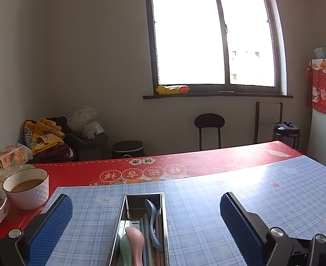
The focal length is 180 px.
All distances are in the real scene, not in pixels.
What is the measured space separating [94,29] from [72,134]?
84.1 cm

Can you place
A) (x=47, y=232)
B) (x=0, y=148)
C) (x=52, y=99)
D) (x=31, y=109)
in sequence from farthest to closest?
(x=52, y=99) > (x=31, y=109) > (x=0, y=148) > (x=47, y=232)

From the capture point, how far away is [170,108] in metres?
1.427

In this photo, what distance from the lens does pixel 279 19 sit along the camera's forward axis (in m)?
1.389

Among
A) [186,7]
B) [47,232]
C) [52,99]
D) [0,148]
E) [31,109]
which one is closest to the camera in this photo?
[47,232]

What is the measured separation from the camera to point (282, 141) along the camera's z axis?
1307 mm

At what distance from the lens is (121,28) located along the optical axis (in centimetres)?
124.1

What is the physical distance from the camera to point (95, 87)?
1.298 meters

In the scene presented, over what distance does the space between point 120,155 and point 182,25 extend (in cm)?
120.8

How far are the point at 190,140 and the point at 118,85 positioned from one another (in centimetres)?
71.9

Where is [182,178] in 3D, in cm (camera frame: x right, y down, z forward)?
(6.0, 13.8, 55.0)

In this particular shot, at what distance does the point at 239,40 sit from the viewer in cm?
154.0

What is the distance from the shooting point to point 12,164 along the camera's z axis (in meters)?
0.569

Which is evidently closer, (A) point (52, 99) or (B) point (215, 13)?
(A) point (52, 99)

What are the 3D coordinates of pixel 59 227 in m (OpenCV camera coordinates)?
(-0.056, 0.052, 0.079)

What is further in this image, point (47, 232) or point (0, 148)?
point (0, 148)

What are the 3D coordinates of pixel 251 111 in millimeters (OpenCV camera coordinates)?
(820, -198, 1555)

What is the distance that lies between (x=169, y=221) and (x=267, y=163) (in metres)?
0.461

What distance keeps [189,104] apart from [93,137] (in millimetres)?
776

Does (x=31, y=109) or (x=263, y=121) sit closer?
(x=31, y=109)

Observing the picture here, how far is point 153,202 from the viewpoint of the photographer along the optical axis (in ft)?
1.326

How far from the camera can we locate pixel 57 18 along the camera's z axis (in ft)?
3.626

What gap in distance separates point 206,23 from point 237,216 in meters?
1.758
